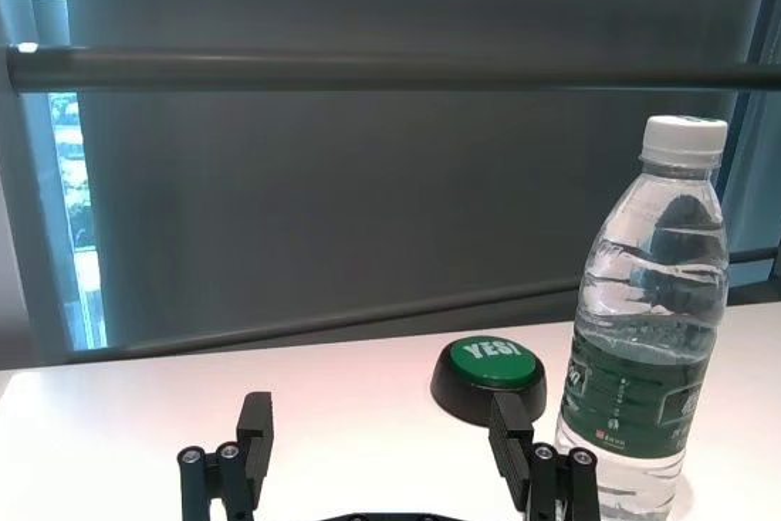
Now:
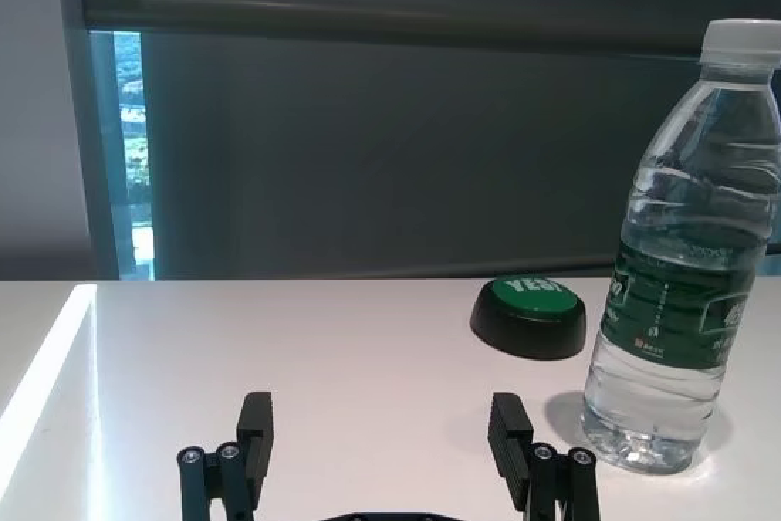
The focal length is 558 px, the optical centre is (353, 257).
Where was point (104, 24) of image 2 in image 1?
[33, 86]
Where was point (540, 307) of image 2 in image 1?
[499, 375]
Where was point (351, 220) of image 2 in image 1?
[306, 259]
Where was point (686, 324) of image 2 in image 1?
[645, 417]
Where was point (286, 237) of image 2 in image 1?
[240, 281]
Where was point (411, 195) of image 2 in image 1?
[365, 230]
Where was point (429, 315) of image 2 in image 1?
[389, 383]
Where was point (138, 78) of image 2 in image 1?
[76, 129]
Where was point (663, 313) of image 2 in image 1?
[622, 406]
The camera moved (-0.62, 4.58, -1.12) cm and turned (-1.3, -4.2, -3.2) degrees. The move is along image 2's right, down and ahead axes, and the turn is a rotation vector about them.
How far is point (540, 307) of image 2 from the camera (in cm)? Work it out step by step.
Same point in image 1: (499, 375)
Lens distortion: small
With the camera's turn undone = (499, 375) rotated by (1.3, 4.2, 3.2) degrees = (536, 373)
Parallax in y = 373 - 307 = 66 px
Pixels from centre = 373 - 257 = 116 px
Depth = (focal length · move down - pixels from centre · move ahead) / parallax = (558 · 4.58 - 116 · (-1.12)) / 66 = (2555.64 - (-129.92)) / 66 = 2685.56 / 66 = 40.7 cm
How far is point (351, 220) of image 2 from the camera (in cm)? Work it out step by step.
Same point in image 1: (306, 259)
Lens distortion: small
With the camera's turn undone = (306, 259) rotated by (1.3, 4.2, 3.2) degrees = (347, 245)
Parallax in y = 245 - 220 = 25 px
Pixels from centre = 245 - 257 = -12 px
Depth = (focal length · move down - pixels from centre · move ahead) / parallax = (558 · 4.58 - (-12) · (-1.12)) / 25 = (2555.64 - 13.44) / 25 = 2542.2 / 25 = 101.7 cm
